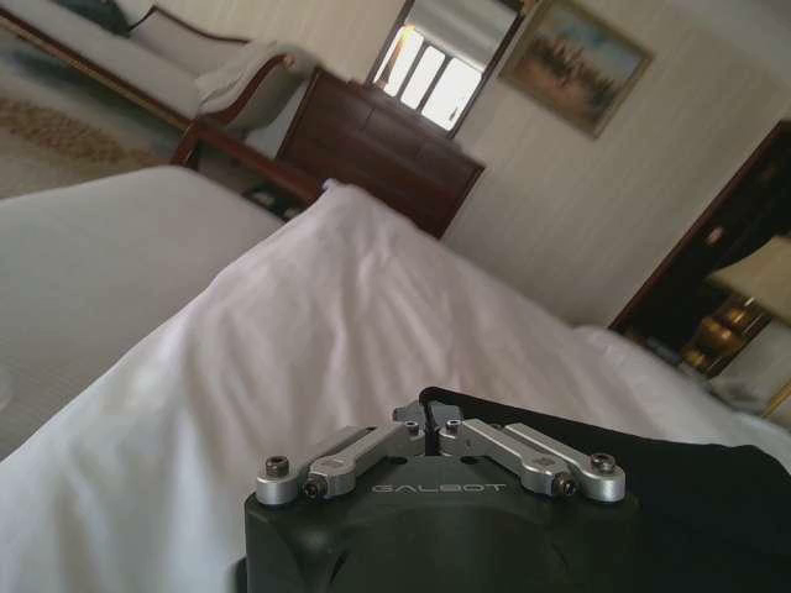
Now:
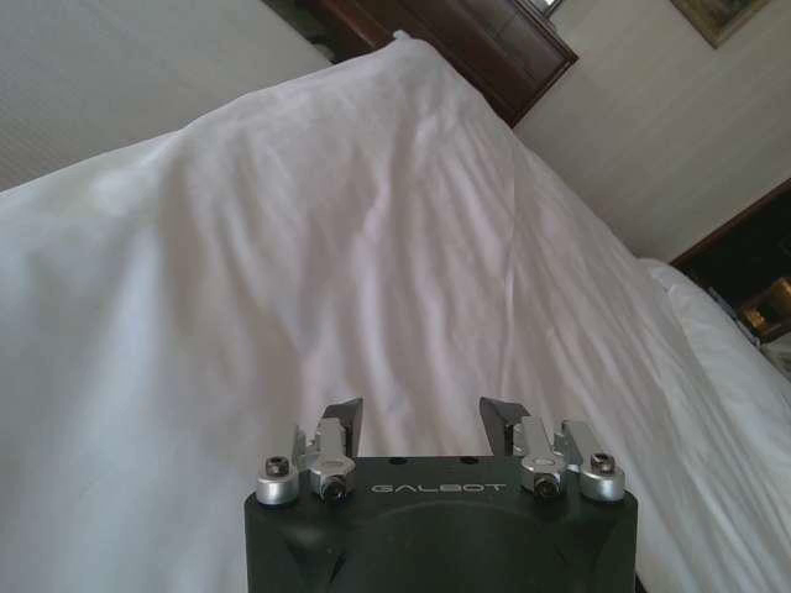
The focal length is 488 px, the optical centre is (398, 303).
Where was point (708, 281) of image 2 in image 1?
[650, 330]
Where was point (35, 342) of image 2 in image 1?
[133, 506]
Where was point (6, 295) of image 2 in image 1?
[110, 478]
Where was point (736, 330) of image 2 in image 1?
[674, 375]
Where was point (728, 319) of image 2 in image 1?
[666, 366]
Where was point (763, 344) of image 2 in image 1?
[710, 379]
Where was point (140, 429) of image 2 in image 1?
[209, 551]
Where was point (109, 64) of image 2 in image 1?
[99, 268]
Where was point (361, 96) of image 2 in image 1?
[308, 254]
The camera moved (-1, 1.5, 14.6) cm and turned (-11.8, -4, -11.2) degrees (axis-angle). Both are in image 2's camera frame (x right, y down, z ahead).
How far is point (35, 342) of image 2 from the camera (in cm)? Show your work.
Match in image 1: (133, 506)
Lens distortion: small
Without the rotation = (133, 506) rotated by (11.8, 4, 11.2) degrees = (165, 345)
Shift in x = 165 - 35 = 130 px
Pixels from centre = 165 - 398 = -233 px
Depth = (focal length * move right - pixels from centre * move ahead) / shift = (488 * (-1) - (-233) * 14.6) / 130 = (-488 - (-3401.8)) / 130 = 2913.8 / 130 = 22.4 cm
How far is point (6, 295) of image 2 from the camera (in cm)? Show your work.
Match in image 1: (110, 478)
Lens distortion: small
Without the rotation = (110, 478) rotated by (11.8, 4, 11.2) degrees = (147, 317)
Shift in x = 147 - 6 = 141 px
Pixels from centre = 147 - 398 = -251 px
Depth = (focal length * move right - pixels from centre * move ahead) / shift = (488 * (-1) - (-251) * 14.6) / 141 = (-488 - (-3664.6)) / 141 = 3176.6 / 141 = 22.5 cm
